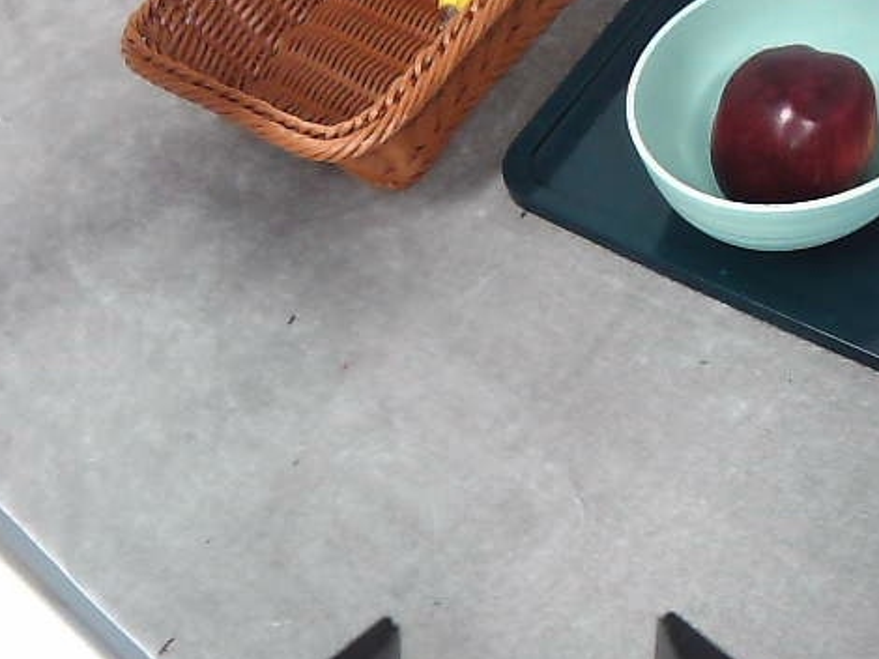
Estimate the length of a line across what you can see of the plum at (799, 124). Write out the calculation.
True span ≈ 5.9 cm
Edges: (713, 124), (876, 124)
Span in the image = 876 - 713 = 163 px
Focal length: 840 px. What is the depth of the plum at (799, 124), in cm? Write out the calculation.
Distance = focal length · true span / span in the image = 840 · 5.9 / 163 = 30.4 cm
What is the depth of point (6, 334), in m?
0.452
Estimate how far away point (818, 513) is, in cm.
30.5
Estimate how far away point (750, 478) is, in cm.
31.7
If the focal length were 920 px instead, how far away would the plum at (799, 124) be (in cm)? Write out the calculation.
Distance = focal length · true span / span in the image = 920 · 5.9 / 163 = 33.3 cm
